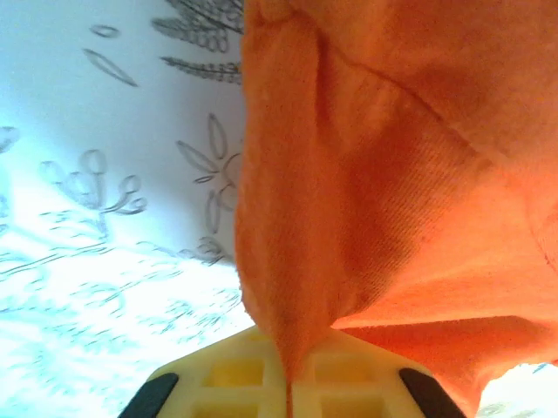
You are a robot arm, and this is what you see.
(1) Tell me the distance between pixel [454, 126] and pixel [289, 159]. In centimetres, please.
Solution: 3.6 cm
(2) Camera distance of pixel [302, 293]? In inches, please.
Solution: 2.8 in
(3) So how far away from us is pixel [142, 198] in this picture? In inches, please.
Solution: 3.1 in
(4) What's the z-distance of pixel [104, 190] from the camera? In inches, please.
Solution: 3.0 in
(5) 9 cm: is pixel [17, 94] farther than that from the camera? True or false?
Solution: False
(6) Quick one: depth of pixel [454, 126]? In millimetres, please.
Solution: 71 mm
